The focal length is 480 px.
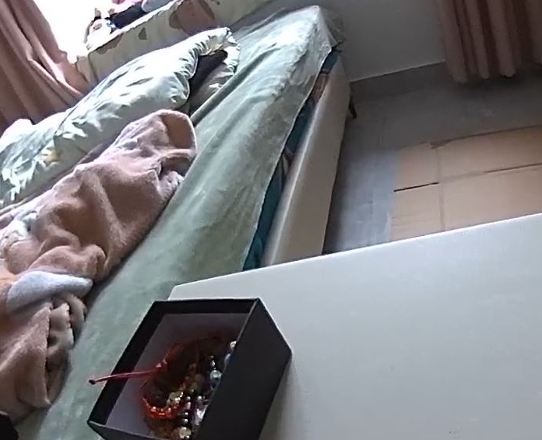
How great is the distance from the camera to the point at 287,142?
1.01 meters

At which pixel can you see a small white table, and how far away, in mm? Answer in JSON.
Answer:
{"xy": [461, 399], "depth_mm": 256}

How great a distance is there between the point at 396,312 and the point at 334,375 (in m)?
0.07

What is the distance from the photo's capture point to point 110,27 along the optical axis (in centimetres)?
215.8

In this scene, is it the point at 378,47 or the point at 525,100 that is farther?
the point at 378,47

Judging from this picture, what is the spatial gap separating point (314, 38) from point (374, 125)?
1.423 feet

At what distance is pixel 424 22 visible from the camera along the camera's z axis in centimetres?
160.7

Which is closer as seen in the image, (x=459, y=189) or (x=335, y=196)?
(x=459, y=189)

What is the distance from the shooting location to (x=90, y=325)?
0.51 metres

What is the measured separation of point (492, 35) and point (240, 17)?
0.91 meters

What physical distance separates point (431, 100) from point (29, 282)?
150.4cm

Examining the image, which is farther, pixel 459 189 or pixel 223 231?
pixel 459 189

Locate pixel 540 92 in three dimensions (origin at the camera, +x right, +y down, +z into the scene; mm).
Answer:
(878, -476, 1415)

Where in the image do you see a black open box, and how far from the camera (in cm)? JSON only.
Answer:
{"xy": [235, 422], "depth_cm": 28.1}

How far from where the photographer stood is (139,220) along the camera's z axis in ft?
2.04

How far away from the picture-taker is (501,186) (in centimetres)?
110.2

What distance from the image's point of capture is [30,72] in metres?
1.90

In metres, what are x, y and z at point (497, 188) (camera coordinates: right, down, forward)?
(0.555, -0.094, 1.105)

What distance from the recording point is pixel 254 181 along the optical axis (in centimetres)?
77.4
